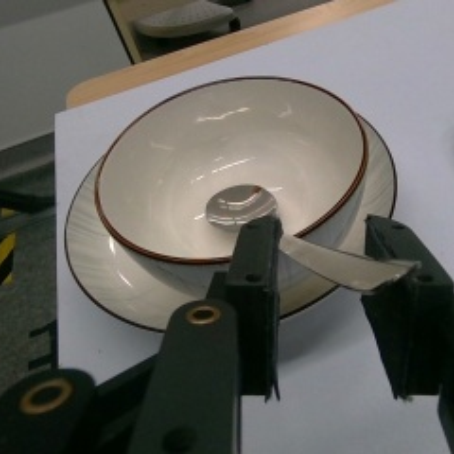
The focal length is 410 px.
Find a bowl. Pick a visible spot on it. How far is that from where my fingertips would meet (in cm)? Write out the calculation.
Where the fingertips would meet: at (315, 254), depth ≈ 11.4 cm
Bowl: at (263, 131), depth ≈ 21.3 cm
Forward = object depth - fingertip depth = 21.3 - 11.4 = 9.9 cm
Right of the fingertips ≈ -1.8 cm
Down from the fingertips ≈ -5.7 cm
Distance = √(forward² + right² + down²) = √(9.9² + (-1.8)² + (-5.7)²) = 11.6 cm
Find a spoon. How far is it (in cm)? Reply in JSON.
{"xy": [243, 203], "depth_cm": 21.2}
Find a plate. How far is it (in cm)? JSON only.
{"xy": [116, 282], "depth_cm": 20.0}
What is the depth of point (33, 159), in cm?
133.5
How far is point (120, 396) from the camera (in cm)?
6.6
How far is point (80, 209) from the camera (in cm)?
23.0
